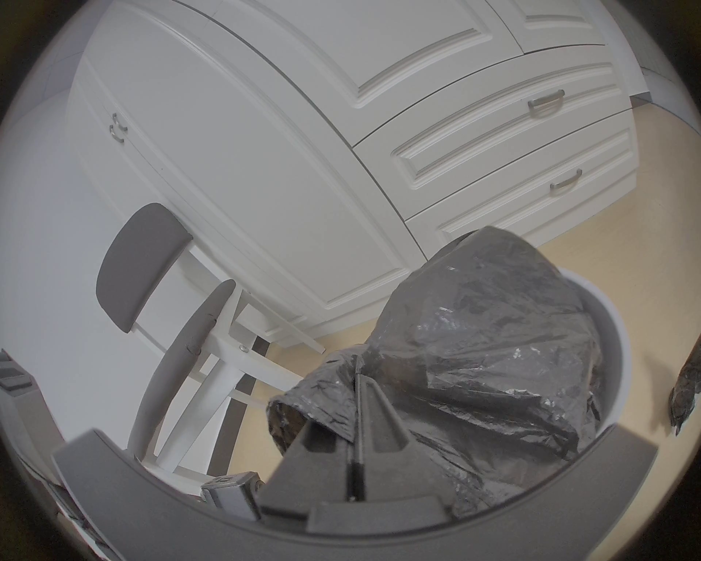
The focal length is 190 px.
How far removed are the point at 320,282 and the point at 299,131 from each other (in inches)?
15.01

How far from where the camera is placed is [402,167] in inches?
12.31

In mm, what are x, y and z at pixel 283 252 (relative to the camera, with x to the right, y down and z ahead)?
(-174, -75, 481)

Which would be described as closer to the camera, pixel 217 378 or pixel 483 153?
pixel 217 378

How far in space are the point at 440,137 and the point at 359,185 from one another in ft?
0.58

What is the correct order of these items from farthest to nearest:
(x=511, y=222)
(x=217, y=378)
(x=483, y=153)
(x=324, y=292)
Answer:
(x=324, y=292) > (x=511, y=222) > (x=483, y=153) > (x=217, y=378)

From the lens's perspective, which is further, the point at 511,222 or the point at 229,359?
the point at 511,222

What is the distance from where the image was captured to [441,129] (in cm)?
25.5

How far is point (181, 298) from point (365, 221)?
0.80 metres

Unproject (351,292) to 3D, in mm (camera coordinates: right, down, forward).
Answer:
(6, 35, 559)

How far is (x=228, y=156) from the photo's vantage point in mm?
315

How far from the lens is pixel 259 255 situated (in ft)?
1.63

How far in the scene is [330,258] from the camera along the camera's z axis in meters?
0.48

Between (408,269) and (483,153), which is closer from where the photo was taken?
(483,153)

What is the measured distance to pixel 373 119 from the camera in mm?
262

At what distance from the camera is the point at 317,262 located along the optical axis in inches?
19.36

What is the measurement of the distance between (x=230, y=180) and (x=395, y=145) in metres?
0.36

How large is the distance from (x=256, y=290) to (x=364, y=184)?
486 millimetres

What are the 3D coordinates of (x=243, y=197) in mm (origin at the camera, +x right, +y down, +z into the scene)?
(-247, -194, 381)

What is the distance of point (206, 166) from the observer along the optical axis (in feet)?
1.08

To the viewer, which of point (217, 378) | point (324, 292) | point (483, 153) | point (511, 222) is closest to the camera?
point (217, 378)

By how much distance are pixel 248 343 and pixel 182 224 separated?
27.21 inches

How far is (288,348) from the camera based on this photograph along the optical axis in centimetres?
86.4
